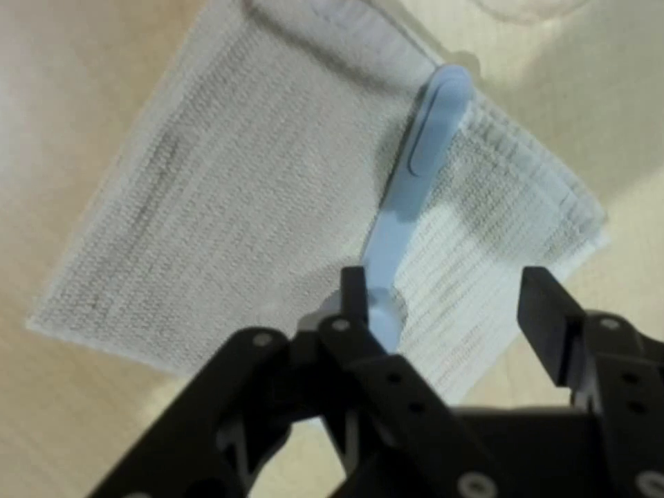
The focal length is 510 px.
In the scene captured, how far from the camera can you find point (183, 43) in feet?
0.64

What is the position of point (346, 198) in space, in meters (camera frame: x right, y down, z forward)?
(0.006, -0.023, 0.227)

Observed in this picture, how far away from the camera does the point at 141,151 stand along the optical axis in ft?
0.68

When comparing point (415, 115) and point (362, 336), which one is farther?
point (415, 115)

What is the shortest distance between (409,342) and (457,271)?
0.05 metres

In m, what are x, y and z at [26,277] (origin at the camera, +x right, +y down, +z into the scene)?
(-0.129, 0.012, 0.222)

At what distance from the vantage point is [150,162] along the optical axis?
0.689 feet

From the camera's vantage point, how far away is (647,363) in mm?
99

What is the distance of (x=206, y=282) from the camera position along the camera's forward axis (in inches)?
9.19

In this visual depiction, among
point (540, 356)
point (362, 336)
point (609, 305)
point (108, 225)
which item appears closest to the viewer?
point (362, 336)

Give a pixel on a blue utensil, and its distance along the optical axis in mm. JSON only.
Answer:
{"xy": [403, 194], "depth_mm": 228}

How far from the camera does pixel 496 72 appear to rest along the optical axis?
0.747 feet

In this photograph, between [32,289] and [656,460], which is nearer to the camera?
[656,460]

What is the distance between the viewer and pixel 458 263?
25.5cm

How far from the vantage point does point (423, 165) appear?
8.86 inches

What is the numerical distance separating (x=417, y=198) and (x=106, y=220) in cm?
13.4

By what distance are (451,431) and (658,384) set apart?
1.75 inches

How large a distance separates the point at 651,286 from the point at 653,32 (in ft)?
0.50
